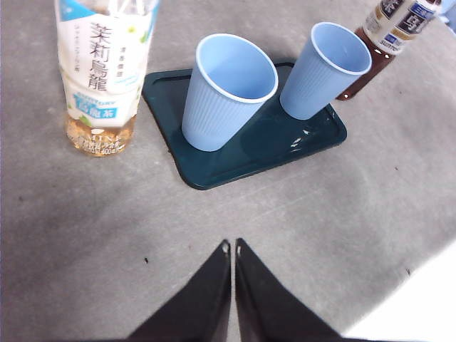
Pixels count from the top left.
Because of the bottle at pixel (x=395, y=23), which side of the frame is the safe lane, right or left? left
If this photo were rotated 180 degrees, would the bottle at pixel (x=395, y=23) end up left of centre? yes
